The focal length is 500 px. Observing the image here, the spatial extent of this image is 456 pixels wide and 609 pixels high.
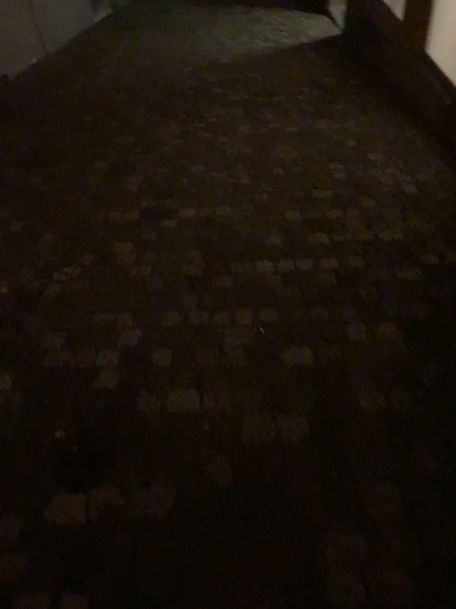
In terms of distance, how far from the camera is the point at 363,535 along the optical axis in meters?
1.16

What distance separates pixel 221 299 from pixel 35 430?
2.58 feet

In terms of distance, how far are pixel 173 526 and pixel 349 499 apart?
1.43 ft

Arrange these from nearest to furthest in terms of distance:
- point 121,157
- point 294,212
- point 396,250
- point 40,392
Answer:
point 40,392, point 396,250, point 294,212, point 121,157

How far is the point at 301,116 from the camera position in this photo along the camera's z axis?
3492 millimetres

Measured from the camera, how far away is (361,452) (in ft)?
4.37

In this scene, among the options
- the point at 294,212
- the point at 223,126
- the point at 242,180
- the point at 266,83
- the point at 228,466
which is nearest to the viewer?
the point at 228,466

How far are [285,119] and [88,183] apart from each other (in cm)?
147

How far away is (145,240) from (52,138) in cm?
162

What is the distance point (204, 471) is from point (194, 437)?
106 mm

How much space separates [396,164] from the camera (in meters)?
2.78

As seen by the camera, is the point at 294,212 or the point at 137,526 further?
the point at 294,212

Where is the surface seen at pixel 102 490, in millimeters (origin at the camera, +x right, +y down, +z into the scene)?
(-327, 503, 1314)

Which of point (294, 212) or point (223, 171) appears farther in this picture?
point (223, 171)

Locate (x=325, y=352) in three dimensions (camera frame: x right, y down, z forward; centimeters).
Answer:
(32, 18, 164)

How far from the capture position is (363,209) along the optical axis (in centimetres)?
236

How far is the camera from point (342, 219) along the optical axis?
229cm

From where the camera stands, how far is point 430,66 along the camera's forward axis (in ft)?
9.53

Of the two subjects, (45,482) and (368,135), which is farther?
(368,135)

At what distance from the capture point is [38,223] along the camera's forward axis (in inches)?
98.3

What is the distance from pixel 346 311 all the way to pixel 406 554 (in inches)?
33.6

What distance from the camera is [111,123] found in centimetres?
361

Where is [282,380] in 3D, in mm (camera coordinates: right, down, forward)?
(174, 257, 1562)
